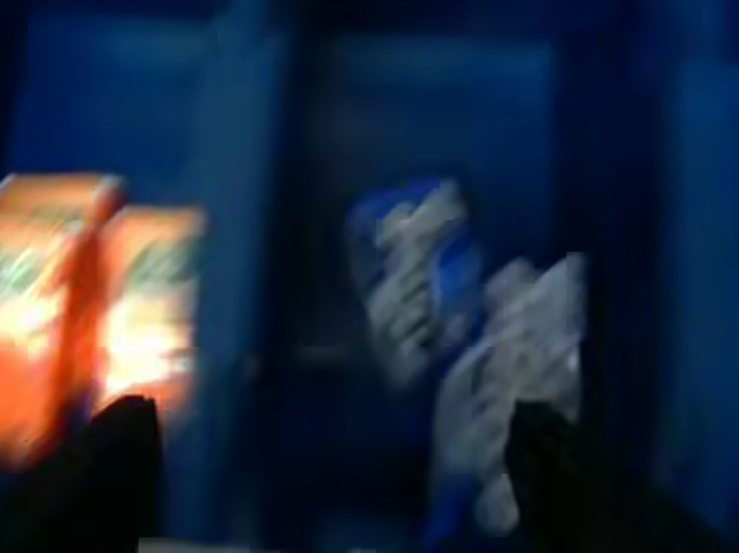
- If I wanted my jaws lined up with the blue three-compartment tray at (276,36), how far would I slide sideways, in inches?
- The sideways correction needed to align the end effector with the blue three-compartment tray at (276,36) is 0.6 inches left.
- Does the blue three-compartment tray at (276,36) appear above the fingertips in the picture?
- Yes.
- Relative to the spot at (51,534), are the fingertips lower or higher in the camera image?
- The fingertips are higher in the camera image.
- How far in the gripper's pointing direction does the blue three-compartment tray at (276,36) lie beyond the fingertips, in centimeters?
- The gripper's remaining advance to be level with the blue three-compartment tray at (276,36) is 7.0 centimeters.
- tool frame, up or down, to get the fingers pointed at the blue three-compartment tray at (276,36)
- In the tool frame, pointing straight at the blue three-compartment tray at (276,36) requires the gripper to move up.
